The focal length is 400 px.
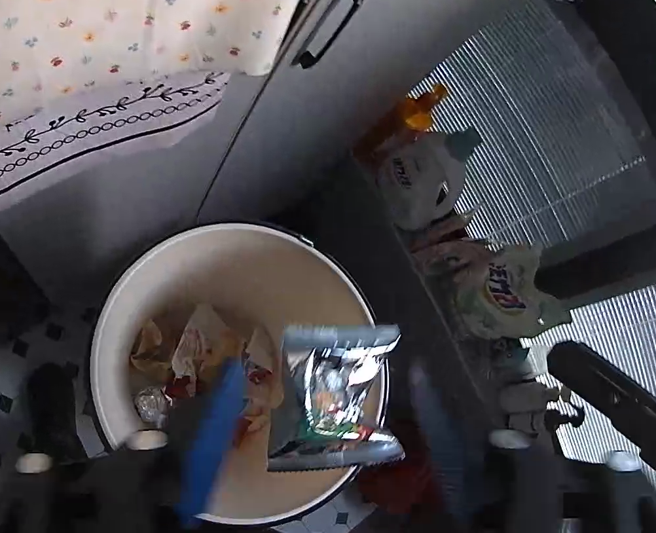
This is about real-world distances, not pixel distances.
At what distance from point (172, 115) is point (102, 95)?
0.283ft

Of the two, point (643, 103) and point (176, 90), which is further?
point (643, 103)

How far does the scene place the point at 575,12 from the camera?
0.466 metres

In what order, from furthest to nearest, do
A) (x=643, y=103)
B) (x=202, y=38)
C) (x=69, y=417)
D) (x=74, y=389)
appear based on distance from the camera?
(x=74, y=389) > (x=69, y=417) > (x=643, y=103) > (x=202, y=38)

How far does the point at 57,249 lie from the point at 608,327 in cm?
97.7

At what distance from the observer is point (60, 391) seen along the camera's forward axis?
69.2 cm

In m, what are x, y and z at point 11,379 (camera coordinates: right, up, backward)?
(-0.721, -0.260, -0.682)

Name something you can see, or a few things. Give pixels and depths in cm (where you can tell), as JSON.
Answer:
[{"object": "round bin", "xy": [118, 315], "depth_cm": 27.2}, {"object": "silver snack wrapper", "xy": [334, 400]}]

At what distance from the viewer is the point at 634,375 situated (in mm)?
638

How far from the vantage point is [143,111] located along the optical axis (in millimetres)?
295

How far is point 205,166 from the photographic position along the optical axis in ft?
1.748

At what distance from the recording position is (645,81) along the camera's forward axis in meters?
0.434

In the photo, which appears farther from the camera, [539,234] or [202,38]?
[539,234]

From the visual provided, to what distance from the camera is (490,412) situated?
0.809 meters

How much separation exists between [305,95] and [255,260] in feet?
0.800

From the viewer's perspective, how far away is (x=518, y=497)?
0.203 feet

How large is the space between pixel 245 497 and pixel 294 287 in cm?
19.9

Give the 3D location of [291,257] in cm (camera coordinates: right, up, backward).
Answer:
(-3.1, 0.8, -34.9)
